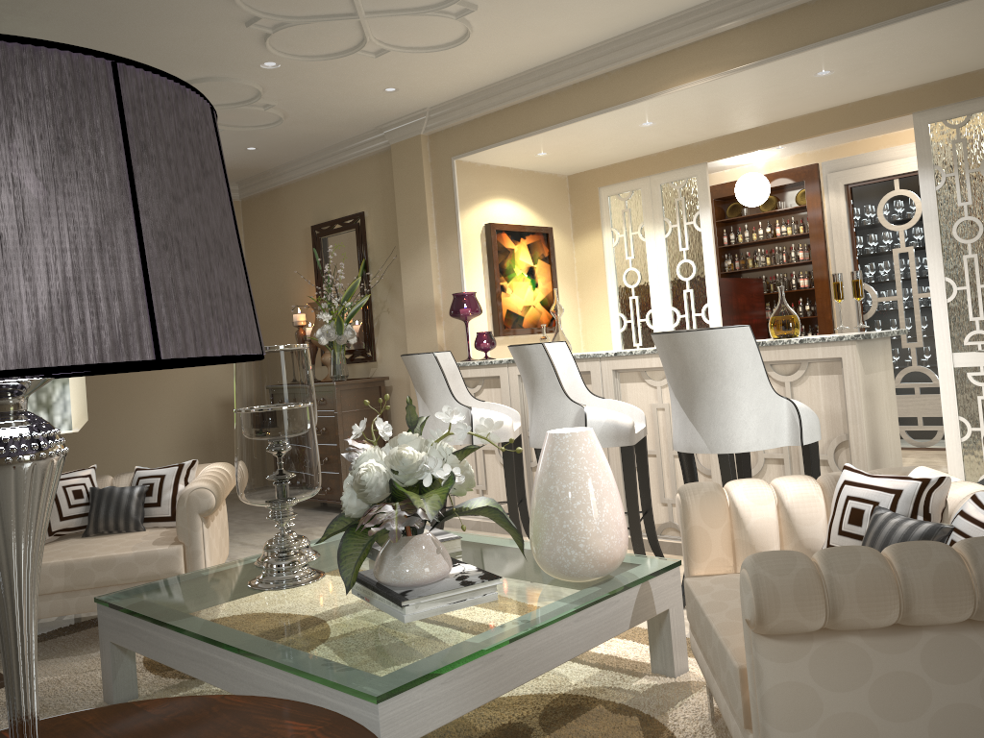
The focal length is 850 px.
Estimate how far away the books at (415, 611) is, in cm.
218.3
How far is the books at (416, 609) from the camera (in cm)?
218.9
